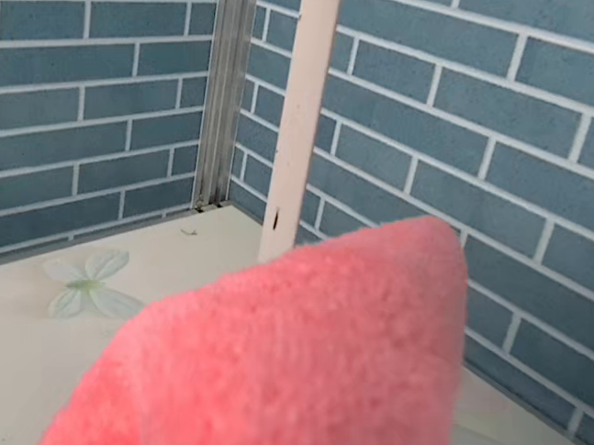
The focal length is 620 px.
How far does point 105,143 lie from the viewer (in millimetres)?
651

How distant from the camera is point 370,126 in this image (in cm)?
61.9

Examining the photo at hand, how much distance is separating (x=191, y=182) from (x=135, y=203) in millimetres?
83

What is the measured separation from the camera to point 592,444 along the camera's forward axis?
553mm

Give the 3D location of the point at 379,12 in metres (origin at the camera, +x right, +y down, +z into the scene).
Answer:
(0.075, -0.187, 0.586)

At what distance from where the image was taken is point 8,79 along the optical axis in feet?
1.76

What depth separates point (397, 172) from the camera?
61.1 cm

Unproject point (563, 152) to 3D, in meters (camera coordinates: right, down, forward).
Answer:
(0.197, -0.054, 0.509)

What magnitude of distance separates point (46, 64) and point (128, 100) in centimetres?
11.0

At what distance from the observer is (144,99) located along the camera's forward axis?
667 mm

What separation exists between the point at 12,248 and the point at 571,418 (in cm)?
52.6

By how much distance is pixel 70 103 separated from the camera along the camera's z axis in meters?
0.60

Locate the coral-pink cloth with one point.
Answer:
(261,418)

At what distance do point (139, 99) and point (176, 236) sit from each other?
150 mm

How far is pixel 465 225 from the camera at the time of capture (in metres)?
0.58

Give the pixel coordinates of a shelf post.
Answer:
(317,19)
